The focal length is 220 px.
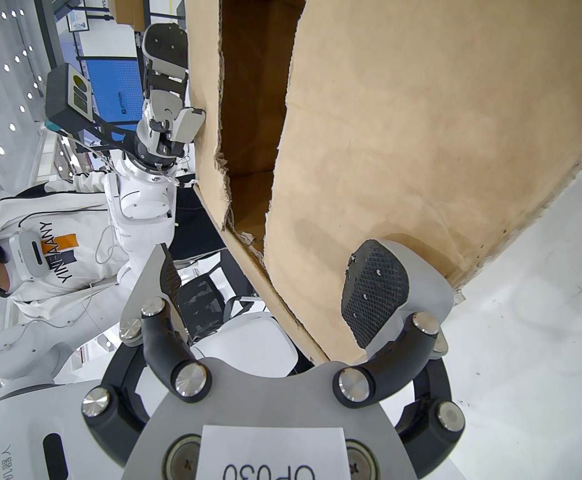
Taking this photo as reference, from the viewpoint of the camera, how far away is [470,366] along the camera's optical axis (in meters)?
0.225

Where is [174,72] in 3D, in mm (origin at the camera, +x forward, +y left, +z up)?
(245, 120, 187)

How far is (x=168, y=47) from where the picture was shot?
232mm

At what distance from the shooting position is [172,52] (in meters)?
0.235

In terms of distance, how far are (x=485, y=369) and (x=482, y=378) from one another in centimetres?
1.5

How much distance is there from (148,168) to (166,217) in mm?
141

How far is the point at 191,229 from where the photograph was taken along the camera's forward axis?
0.947m

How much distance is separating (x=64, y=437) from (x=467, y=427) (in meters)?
0.563

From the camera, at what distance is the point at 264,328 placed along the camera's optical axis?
548mm

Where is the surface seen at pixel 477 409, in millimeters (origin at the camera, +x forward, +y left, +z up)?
(228, -240, -212)

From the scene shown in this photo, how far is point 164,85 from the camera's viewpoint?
248 millimetres

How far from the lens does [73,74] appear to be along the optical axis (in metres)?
0.215

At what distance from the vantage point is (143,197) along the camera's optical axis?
34.5 cm

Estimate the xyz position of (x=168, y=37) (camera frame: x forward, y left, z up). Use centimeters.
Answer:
(22.9, 12.1, 21.6)

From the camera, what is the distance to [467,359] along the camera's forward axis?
8.91 inches
